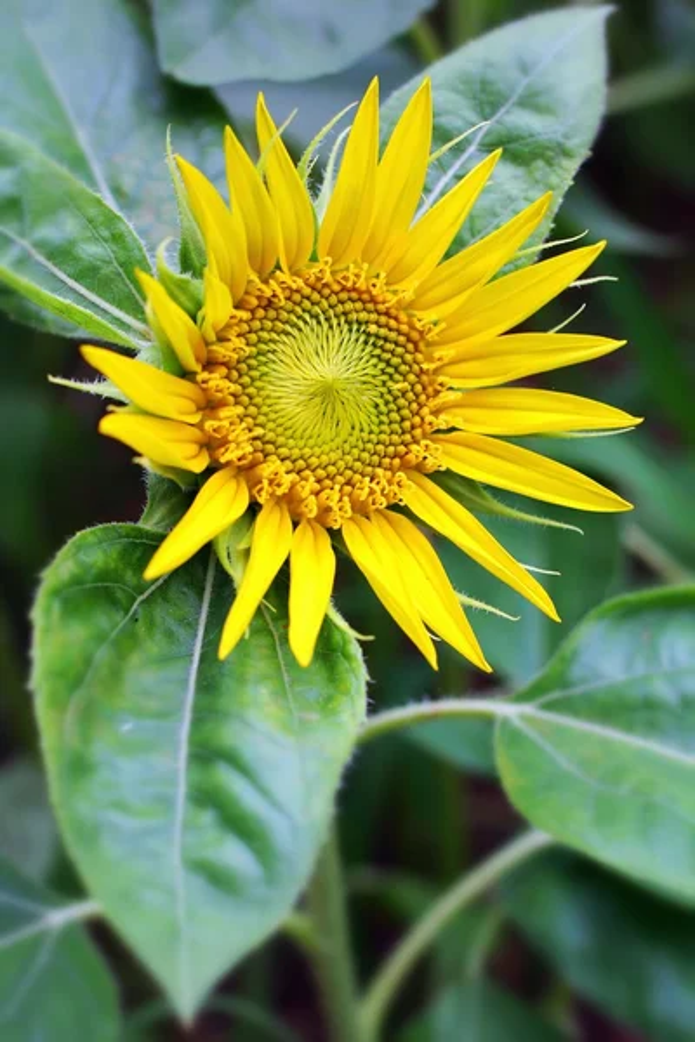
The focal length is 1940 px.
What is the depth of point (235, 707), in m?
0.41
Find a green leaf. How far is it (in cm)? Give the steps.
Location: (185, 751)
Endpoints: (129, 525), (237, 959)
Size in the image = sqrt((237 - 129)**2 + (959 - 525)**2) = 447 px
True size ~ 9.2 cm
Distance = focal length * true size / size in the image = 1940 * 9.2 / 447 = 39.9 cm
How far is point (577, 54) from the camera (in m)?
0.51
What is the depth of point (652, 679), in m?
0.49
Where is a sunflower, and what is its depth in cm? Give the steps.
Location: (355, 377)
Endpoints: (370, 85), (433, 664)
Size in the image = sqrt((433 - 370)**2 + (664 - 85)**2) = 582 px
True size ~ 13.5 cm
Distance = focal length * true size / size in the image = 1940 * 13.5 / 582 = 45.0 cm
